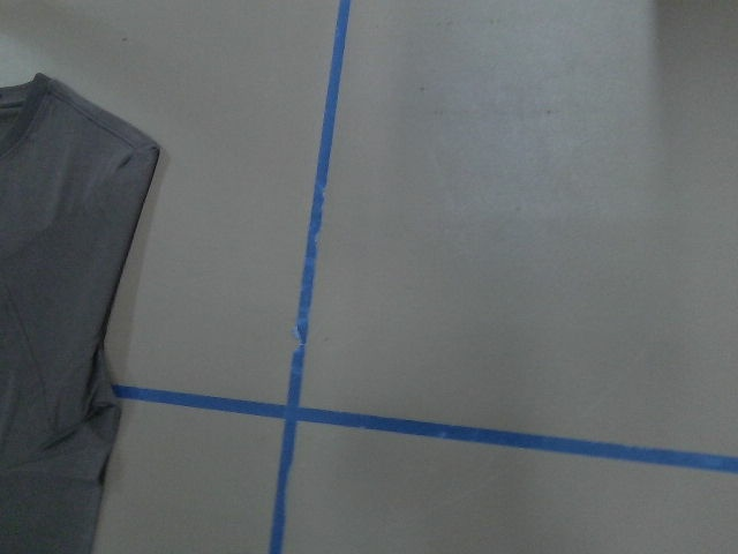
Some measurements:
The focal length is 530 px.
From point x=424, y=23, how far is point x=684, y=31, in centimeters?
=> Around 19.6 centimeters.
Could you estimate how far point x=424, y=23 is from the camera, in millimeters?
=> The camera is 442 millimeters from point x=424, y=23.
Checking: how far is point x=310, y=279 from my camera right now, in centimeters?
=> About 41.6 centimeters from the camera.
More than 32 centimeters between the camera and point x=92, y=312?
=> Yes.
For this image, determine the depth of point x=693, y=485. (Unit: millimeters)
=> 334 millimeters, roughly.
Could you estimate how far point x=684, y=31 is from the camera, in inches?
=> 15.5 inches, roughly.
